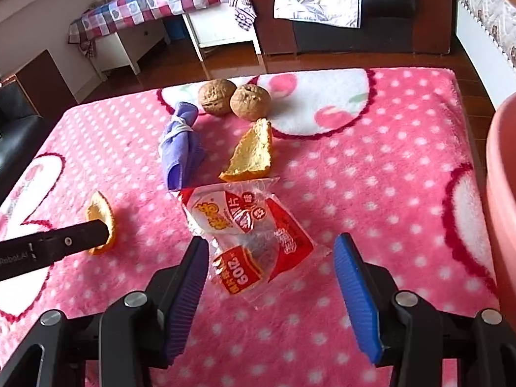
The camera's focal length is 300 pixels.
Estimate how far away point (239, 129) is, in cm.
27.5
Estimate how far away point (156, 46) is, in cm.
203.2
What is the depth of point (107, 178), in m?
0.272
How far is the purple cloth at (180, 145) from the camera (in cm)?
25.1
